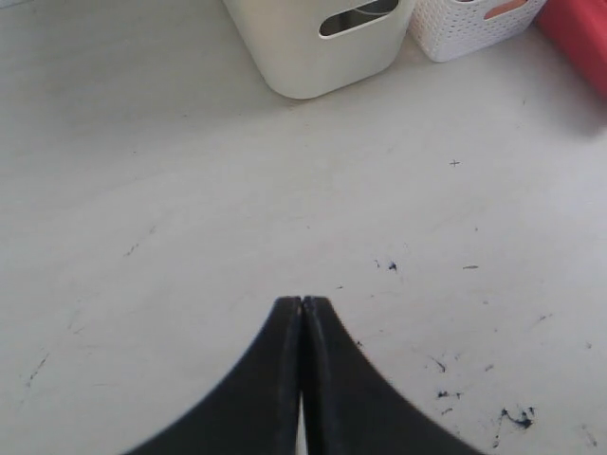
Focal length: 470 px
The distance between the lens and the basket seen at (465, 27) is 46.4 centimeters.
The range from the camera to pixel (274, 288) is 41.1 centimeters.
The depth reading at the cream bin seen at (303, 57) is 42.3 centimeters.
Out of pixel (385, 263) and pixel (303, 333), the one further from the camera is pixel (385, 263).
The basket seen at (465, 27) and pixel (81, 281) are 43.4 centimeters apart.
